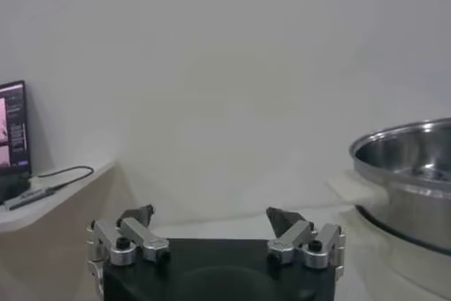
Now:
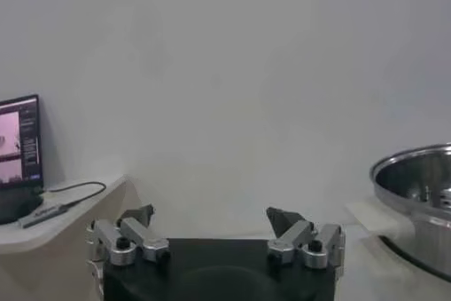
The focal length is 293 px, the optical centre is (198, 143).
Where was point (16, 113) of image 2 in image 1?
[2, 99]
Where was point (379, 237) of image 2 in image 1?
[355, 206]
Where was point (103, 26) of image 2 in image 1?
[89, 10]
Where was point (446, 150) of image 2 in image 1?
[423, 128]
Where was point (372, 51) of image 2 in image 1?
[356, 35]
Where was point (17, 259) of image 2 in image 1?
[7, 247]
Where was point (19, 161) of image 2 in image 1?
[6, 147]
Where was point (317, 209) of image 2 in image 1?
[303, 191]
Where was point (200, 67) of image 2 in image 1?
[187, 52]
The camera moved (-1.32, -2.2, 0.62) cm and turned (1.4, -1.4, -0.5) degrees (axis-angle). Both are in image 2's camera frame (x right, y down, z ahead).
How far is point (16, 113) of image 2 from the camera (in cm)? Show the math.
In image 1: (2, 99)
Lens distortion: small
With the camera's turn undone = (2, 99) rotated by (-1.4, 1.4, 0.5) degrees = (13, 105)
Parallax in y = 105 − 113 = -8 px, too small to triangulate
Depth ≈ 80.9 cm
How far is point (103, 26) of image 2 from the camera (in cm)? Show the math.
In image 1: (89, 10)
Lens distortion: small
With the camera's turn undone = (89, 10) rotated by (-1.4, 1.4, 0.5) degrees = (99, 19)
Parallax in y = 19 − 26 = -7 px, too small to triangulate
Depth ≈ 76.0 cm
